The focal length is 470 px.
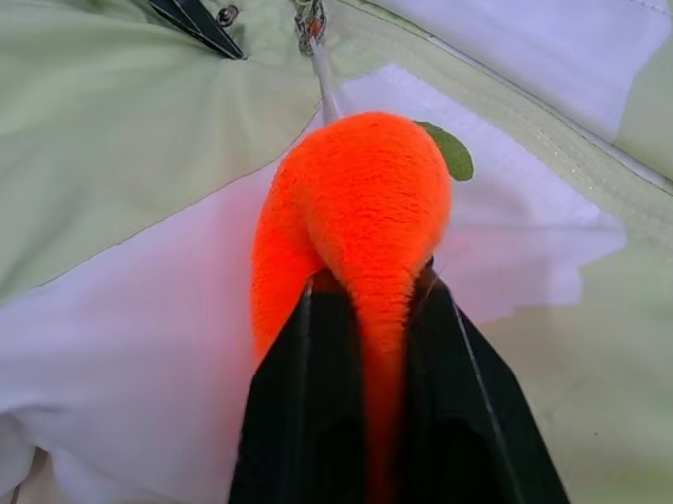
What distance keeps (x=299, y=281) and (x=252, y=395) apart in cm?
3.2

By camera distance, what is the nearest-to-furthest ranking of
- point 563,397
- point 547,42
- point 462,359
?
point 462,359 → point 563,397 → point 547,42

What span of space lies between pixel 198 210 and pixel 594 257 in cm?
9.8

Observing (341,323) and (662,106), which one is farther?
(662,106)

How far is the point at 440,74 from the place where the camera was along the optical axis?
0.470 ft

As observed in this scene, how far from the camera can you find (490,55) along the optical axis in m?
0.139

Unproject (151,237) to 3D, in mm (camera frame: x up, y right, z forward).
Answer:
(4, -46, 116)

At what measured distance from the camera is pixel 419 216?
80 mm

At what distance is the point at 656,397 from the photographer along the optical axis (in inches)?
3.60

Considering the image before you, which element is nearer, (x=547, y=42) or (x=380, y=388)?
(x=380, y=388)

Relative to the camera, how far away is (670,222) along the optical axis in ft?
0.362

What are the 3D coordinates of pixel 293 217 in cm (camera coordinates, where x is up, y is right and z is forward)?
(0.7, -0.9, 9.5)

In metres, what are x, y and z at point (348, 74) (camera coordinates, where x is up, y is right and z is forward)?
(0.057, 0.004, 0.149)

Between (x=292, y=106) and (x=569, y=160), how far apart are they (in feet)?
0.266

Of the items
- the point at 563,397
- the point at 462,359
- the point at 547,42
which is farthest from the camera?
the point at 547,42

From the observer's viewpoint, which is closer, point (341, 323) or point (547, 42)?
point (341, 323)

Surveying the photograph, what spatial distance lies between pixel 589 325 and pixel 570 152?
0.159 feet

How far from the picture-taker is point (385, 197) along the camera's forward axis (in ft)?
0.263

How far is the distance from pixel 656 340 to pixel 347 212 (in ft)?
0.236

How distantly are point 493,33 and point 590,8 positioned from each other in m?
0.030

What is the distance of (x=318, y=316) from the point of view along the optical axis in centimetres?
7.1

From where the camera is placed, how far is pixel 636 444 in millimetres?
88

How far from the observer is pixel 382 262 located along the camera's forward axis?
0.248 ft
